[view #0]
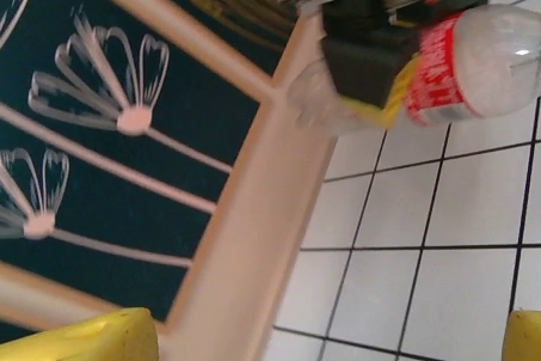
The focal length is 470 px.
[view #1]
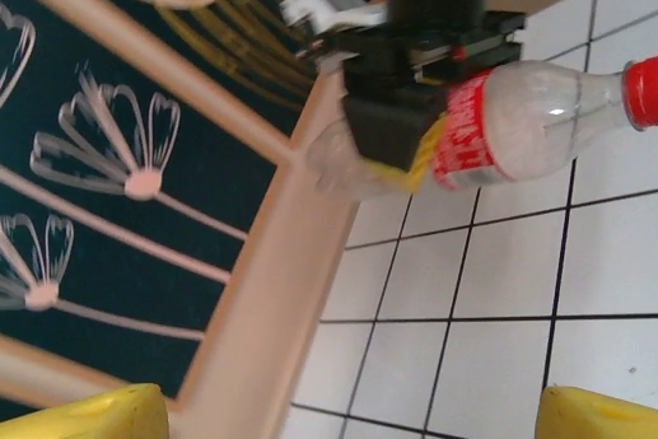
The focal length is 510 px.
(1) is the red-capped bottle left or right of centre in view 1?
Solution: right
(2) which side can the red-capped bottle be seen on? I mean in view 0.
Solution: right
